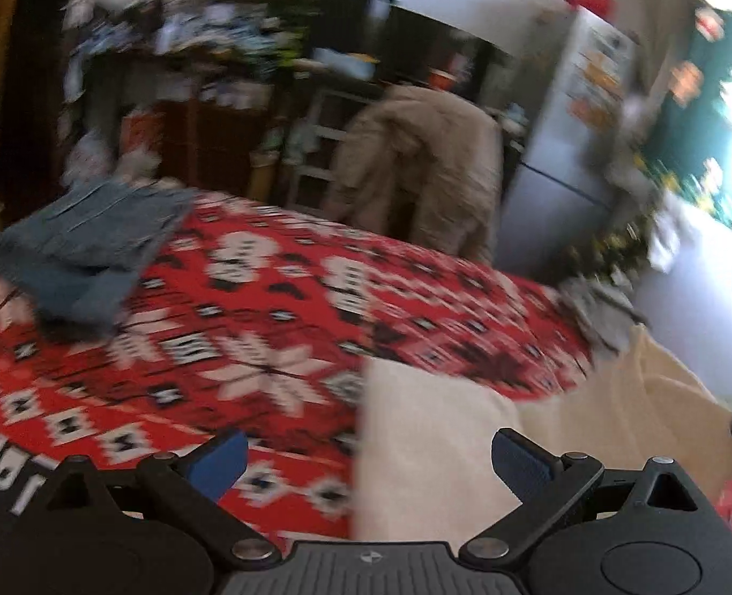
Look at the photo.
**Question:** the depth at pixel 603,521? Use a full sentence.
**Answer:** From the look of it, pixel 603,521 is 0.056 meters from the camera.

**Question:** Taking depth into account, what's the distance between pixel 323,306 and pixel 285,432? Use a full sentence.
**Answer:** Measured in 3D, the distance from pixel 323,306 to pixel 285,432 is 0.165 meters.

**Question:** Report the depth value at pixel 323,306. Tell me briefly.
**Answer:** Pixel 323,306 appears at a camera distance of 0.396 meters.

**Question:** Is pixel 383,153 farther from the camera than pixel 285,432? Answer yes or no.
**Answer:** Yes

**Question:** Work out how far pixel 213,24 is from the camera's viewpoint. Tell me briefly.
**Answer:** Pixel 213,24 has a depth from the camera of 1.486 meters.

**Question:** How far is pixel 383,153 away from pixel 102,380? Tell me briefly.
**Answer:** The Euclidean distance from pixel 383,153 to pixel 102,380 measures 1.080 meters.

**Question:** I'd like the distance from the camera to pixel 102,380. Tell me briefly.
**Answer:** The distance from the camera to pixel 102,380 is 0.229 meters.

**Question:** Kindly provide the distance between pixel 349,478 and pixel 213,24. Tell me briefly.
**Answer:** Pixel 349,478 and pixel 213,24 sit about 2.044 meters from each other.

